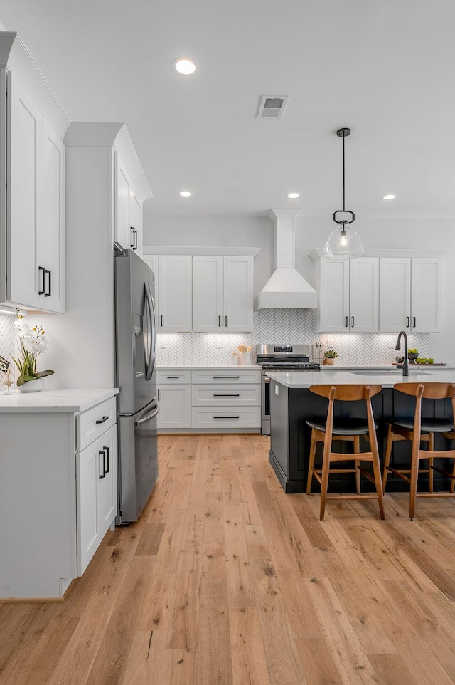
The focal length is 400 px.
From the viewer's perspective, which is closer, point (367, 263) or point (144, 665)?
point (144, 665)

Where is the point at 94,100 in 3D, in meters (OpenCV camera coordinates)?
(-0.99, -1.82, 3.03)

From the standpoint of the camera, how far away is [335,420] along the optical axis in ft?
9.77

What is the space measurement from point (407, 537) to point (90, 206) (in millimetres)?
2863

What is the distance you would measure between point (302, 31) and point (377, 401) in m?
2.58

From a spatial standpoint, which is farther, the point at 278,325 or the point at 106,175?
the point at 278,325

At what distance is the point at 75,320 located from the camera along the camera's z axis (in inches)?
102

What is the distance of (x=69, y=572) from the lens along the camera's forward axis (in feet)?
6.13

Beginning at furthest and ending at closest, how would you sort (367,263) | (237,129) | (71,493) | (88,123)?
(367,263), (237,129), (88,123), (71,493)

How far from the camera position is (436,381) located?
3.11m

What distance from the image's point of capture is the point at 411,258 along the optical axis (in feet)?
18.5

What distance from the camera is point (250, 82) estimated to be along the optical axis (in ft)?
9.21

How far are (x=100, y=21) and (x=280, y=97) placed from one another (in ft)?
4.31

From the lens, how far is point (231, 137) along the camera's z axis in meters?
3.58

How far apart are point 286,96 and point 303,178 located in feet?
5.21

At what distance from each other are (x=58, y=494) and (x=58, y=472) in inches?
4.0

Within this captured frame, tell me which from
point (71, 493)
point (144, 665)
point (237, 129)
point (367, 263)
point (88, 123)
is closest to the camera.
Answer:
point (144, 665)

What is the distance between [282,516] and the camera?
9.07ft

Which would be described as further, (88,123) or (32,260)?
(88,123)

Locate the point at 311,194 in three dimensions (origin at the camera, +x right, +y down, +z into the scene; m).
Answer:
(1.04, -1.83, 5.00)

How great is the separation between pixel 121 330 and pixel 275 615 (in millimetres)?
1755

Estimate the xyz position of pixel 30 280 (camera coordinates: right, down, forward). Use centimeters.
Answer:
(-103, -32, 211)

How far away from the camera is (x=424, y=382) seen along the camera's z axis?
2.94 metres
